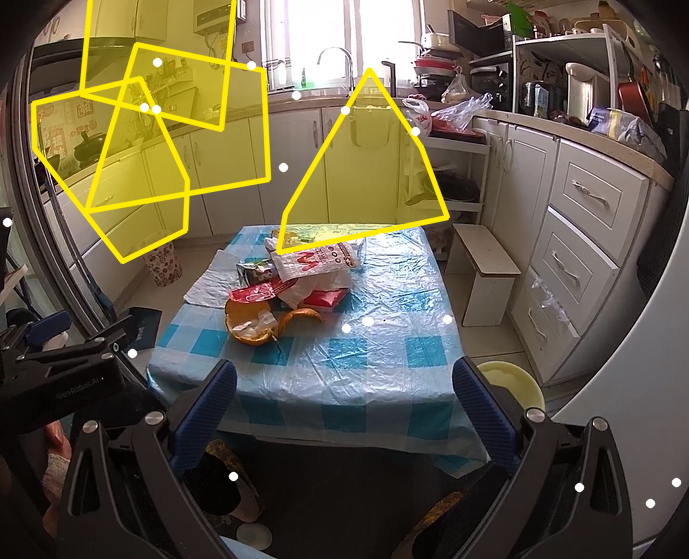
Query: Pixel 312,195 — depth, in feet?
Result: Around 4.4 feet
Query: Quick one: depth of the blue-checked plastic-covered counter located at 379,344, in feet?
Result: Around 1.3 feet
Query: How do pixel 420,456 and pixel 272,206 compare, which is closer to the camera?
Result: Pixel 420,456
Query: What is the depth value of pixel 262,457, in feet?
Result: Around 1.9 feet
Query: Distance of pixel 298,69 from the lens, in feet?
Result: Around 4.3 feet
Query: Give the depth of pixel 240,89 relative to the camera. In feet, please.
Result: Around 4.4 feet
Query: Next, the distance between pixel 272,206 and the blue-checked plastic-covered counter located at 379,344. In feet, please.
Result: Around 4.0 feet
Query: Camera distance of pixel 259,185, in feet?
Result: Around 4.3 feet
